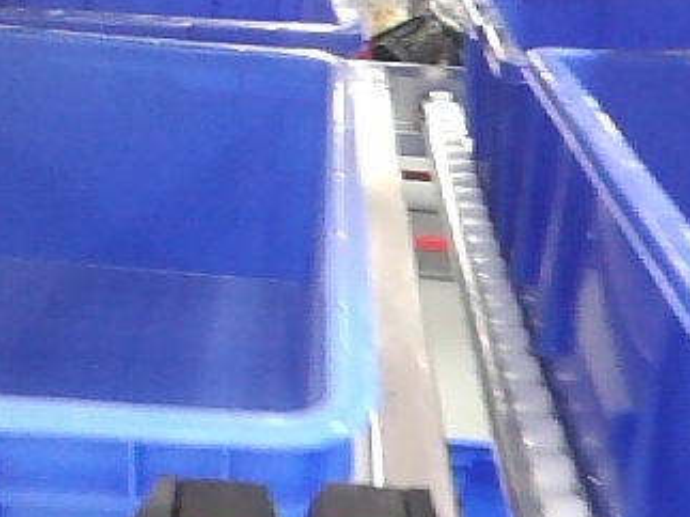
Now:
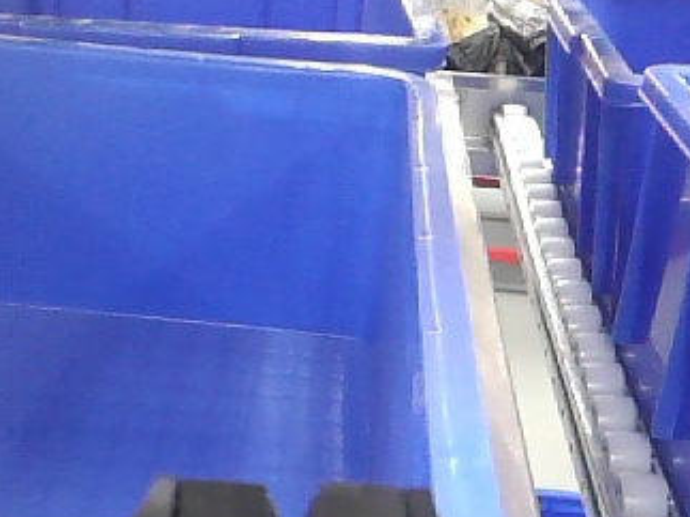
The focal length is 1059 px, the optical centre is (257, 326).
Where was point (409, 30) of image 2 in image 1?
[334, 19]
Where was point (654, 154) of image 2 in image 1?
[536, 125]
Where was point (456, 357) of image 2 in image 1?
[351, 255]
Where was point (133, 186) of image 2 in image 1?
[100, 154]
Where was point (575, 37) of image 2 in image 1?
[480, 26]
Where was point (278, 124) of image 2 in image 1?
[223, 99]
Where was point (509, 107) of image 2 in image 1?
[436, 94]
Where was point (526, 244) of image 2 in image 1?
[446, 211]
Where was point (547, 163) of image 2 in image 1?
[468, 142]
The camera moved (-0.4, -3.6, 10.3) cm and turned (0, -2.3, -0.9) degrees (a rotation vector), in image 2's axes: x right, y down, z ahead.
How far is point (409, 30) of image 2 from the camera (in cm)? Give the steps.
Same point in image 1: (334, 19)
Lens distortion: small
Without the rotation = (334, 19) rotated by (0, 2.3, 0.9) degrees = (382, 19)
Parallax in x = 382 - 409 = -27 px
Pixels from centre = 382 - 257 = 125 px
Depth = (focal length * move right - pixels from centre * move ahead) / parallax = (1059 * (-0.4) - 125 * 10.3) / (-27) = (-423.6 - 1287.5) / (-27) = -1711.1 / (-27) = 63.4 cm
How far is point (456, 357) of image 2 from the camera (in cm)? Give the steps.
Same point in image 1: (351, 255)
Lens distortion: small
Without the rotation = (351, 255) rotated by (0, 2.3, 0.9) degrees = (395, 257)
Parallax in y = 257 - 357 = -100 px
Pixels from centre = 257 - 326 = -69 px
Depth = (focal length * move down - pixels from centre * move ahead) / parallax = (1059 * (-3.6) - (-69) * 10.3) / (-100) = (-3812.4 - (-710.7)) / (-100) = -3101.7 / (-100) = 31.0 cm
